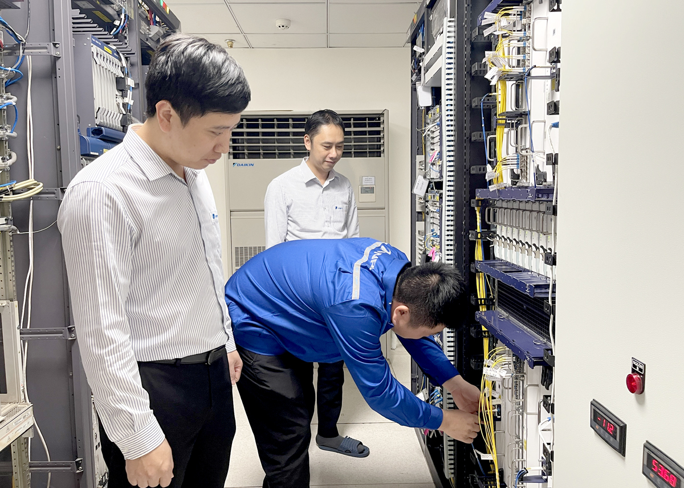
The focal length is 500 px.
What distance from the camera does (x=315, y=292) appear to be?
1.48m

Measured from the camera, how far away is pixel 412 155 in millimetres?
2748

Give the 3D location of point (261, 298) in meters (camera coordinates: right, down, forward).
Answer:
(-0.26, 0.18, 1.60)

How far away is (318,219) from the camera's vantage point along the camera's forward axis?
274cm

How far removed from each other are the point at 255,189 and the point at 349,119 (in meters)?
0.93

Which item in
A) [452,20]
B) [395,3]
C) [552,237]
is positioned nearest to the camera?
[552,237]

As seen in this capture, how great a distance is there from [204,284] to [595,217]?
859 millimetres

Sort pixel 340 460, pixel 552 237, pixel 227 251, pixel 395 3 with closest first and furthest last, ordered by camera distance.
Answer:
1. pixel 552 237
2. pixel 340 460
3. pixel 395 3
4. pixel 227 251

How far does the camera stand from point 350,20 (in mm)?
3695

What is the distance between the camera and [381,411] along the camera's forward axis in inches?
56.0

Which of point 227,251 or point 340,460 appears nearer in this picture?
point 340,460

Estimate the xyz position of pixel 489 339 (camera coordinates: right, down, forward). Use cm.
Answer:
(54, 35, 184)

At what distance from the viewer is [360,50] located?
441 centimetres

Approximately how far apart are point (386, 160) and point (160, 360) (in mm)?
3037

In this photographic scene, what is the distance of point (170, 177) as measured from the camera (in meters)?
1.10

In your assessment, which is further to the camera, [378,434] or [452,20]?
[378,434]

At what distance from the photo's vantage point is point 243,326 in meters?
1.60

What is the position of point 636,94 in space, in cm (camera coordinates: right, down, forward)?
(50, -25, 84)

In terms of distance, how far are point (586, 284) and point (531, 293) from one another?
0.94 feet

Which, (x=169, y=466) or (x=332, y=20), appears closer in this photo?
(x=169, y=466)

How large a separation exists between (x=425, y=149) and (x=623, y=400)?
184 centimetres

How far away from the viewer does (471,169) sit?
1.81 meters

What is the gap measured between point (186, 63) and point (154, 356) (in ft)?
1.99
